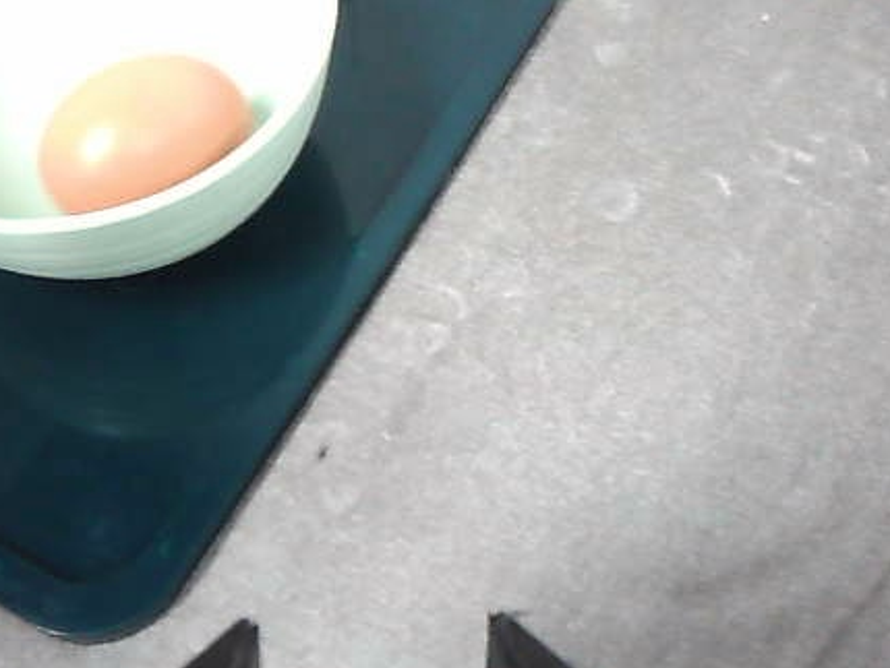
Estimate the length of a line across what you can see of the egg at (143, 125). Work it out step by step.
Actual span: about 5.7 cm
Edge pixels: (42, 176), (233, 81)
Span in the image = sqrt((233 - 42)^2 + (176 - 81)^2) = 213 px
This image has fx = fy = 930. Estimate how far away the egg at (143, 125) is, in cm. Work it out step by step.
Distance = focal length * actual span / span in the image = 930 * 5.7 / 213 = 24.9 cm
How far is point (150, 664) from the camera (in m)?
0.228
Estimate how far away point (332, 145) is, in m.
0.284
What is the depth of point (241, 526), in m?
0.241
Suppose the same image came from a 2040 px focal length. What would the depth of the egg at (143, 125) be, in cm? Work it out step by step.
Distance = focal length * actual span / span in the image = 2040 * 5.7 / 213 = 54.6 cm
